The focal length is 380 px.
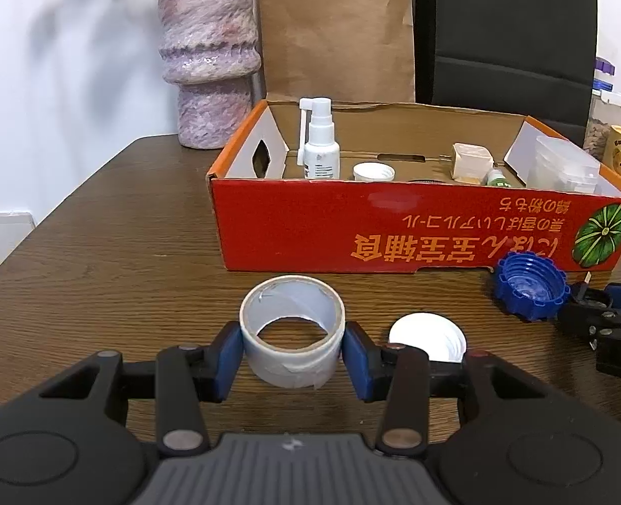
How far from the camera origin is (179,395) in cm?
7.5

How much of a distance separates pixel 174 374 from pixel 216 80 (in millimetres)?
414

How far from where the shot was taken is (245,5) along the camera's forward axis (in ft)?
1.27

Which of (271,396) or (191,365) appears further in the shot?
(271,396)

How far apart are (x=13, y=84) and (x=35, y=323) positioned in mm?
618

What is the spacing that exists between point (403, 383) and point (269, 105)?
0.39 meters

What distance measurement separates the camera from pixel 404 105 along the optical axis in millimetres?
400

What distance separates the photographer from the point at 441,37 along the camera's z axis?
1.251 ft

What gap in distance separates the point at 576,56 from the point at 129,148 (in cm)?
67.0

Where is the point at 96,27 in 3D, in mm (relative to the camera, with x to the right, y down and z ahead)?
(-354, -373, 466)

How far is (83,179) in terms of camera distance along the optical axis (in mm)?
628

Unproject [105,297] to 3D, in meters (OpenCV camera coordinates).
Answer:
(-0.144, 0.033, 0.235)

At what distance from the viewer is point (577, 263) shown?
0.800 feet

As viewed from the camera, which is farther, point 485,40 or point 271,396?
point 485,40

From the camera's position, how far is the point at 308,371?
0.449 feet

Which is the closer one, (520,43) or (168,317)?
(168,317)

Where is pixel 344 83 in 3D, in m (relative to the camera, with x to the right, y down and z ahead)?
(0.047, -0.221, 0.455)

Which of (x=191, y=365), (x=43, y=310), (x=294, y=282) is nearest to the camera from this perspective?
(x=191, y=365)

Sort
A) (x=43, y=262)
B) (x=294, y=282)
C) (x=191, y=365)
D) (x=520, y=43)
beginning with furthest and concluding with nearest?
(x=520, y=43)
(x=43, y=262)
(x=294, y=282)
(x=191, y=365)

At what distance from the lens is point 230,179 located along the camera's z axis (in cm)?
21.6

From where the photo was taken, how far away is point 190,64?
0.39 meters

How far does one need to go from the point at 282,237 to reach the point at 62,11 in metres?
0.61
